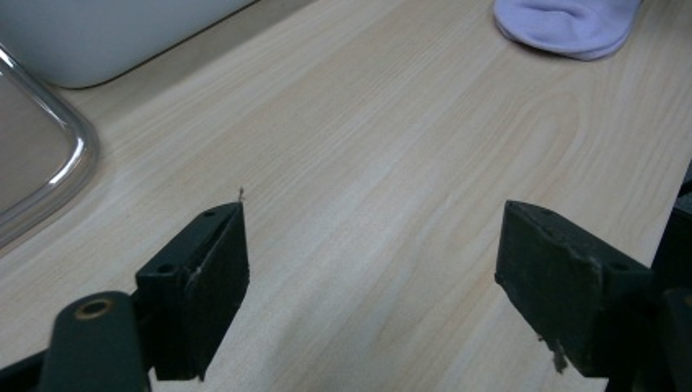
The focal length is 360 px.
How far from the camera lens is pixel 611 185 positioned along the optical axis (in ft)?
0.546

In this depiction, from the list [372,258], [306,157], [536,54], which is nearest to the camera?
[372,258]

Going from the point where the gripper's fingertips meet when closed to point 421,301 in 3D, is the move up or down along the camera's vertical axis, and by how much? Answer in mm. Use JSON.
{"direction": "down", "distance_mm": 33}

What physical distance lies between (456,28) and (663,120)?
0.424 ft

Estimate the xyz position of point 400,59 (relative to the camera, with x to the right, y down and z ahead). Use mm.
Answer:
(34, -84, 217)

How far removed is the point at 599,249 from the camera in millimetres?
68

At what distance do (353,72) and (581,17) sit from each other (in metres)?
0.162

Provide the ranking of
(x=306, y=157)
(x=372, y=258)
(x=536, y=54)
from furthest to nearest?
(x=536, y=54)
(x=306, y=157)
(x=372, y=258)

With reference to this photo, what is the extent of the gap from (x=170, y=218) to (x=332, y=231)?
0.236 feet

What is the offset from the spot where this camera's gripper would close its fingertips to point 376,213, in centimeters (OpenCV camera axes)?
(0.4, 0.0, 4.4)

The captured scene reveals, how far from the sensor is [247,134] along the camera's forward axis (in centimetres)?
18.3

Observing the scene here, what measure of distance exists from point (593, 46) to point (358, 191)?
18.2 centimetres

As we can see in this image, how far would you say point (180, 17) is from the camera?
20.8 cm

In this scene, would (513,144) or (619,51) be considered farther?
(619,51)

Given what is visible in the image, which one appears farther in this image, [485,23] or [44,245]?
[485,23]

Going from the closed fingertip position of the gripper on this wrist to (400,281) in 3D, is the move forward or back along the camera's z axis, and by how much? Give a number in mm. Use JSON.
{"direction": "forward", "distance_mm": 27}

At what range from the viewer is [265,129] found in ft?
0.607

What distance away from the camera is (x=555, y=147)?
0.179 m

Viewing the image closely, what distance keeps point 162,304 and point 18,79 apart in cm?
22.7

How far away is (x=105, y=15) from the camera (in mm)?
178

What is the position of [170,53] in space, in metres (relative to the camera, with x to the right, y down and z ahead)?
(-0.110, -0.090, 0.220)

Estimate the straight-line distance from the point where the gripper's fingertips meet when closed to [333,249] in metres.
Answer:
0.040

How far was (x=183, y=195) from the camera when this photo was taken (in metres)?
0.163

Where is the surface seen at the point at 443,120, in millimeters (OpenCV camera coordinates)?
(52, -41, 189)

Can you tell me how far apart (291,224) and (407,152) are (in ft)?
0.223

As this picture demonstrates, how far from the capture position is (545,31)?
0.228 meters
